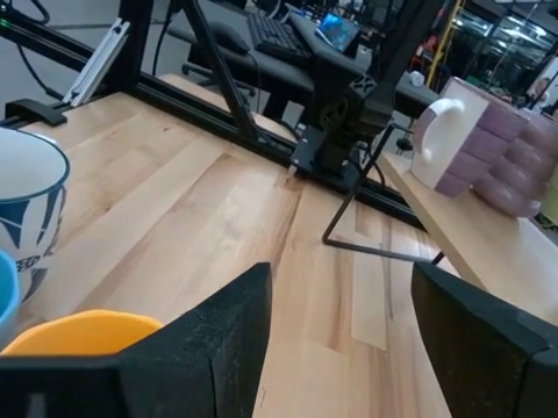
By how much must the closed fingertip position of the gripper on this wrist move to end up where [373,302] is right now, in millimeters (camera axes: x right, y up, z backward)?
(93, -92, -329)

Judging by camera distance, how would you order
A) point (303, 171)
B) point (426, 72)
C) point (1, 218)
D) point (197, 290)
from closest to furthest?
point (1, 218), point (197, 290), point (303, 171), point (426, 72)

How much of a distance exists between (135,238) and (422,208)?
0.278 metres

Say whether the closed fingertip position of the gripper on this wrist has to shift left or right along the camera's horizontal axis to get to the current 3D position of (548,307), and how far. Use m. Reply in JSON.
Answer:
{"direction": "right", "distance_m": 0.189}

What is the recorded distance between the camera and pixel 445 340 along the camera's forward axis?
0.268 ft

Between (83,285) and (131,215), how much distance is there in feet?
0.346

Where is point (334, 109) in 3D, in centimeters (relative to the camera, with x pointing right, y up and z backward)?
(8.7, 15.5, -58.1)

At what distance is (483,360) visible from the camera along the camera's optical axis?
0.221 feet

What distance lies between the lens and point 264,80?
0.903 meters

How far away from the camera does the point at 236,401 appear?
0.234 ft

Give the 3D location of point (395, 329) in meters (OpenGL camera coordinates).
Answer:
(0.133, -0.136, -0.413)

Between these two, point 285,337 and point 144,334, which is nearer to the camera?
point 144,334

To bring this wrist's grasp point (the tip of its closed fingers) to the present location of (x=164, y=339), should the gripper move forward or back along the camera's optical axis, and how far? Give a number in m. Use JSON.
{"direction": "back", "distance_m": 0.045}

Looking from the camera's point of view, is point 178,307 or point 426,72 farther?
point 426,72

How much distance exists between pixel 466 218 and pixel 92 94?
535 mm

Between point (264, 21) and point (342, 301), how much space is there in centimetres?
100.8

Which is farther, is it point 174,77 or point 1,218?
point 174,77

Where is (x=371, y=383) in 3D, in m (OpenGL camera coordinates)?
(0.086, -0.162, -0.339)

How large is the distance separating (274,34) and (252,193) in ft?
2.287

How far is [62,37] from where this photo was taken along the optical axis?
25.22 inches

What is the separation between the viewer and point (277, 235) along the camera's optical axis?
47.3 centimetres

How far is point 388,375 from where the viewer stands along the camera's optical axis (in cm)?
35.4

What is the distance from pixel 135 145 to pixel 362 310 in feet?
1.188

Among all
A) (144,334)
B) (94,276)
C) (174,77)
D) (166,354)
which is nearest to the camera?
(166,354)

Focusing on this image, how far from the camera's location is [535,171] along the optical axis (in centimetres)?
37.4

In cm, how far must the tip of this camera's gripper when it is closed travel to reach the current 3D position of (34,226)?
21.3

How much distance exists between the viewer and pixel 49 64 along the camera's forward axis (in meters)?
0.636
